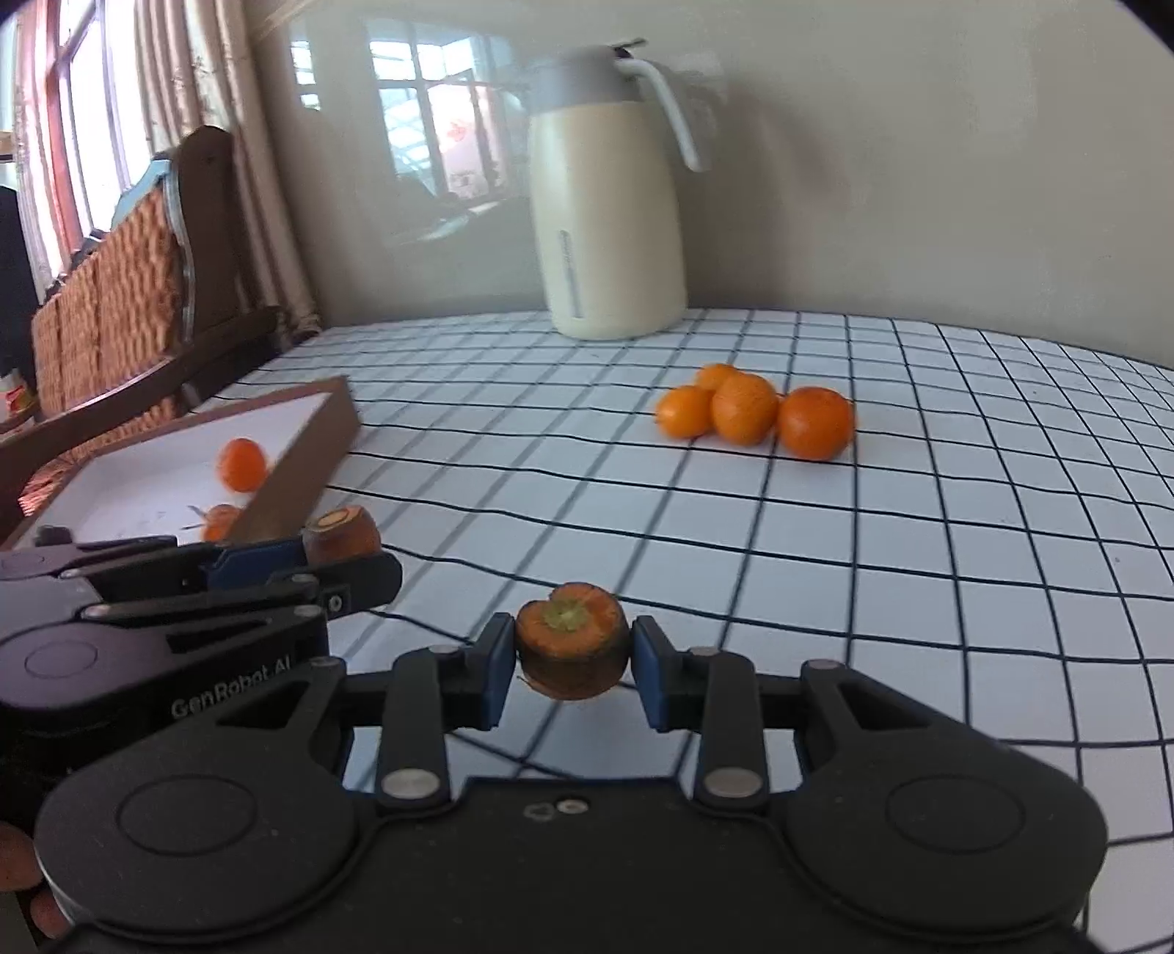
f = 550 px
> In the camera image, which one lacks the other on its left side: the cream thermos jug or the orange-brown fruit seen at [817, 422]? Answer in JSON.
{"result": "the cream thermos jug"}
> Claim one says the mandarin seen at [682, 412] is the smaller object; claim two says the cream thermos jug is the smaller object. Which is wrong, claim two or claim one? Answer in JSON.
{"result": "claim two"}
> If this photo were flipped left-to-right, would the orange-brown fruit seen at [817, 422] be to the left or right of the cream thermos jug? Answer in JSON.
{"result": "left"}
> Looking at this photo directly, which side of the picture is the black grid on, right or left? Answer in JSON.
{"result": "right"}
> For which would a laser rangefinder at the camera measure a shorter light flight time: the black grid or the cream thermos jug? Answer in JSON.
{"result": "the black grid"}
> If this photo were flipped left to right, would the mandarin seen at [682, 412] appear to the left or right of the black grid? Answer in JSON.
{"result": "right"}
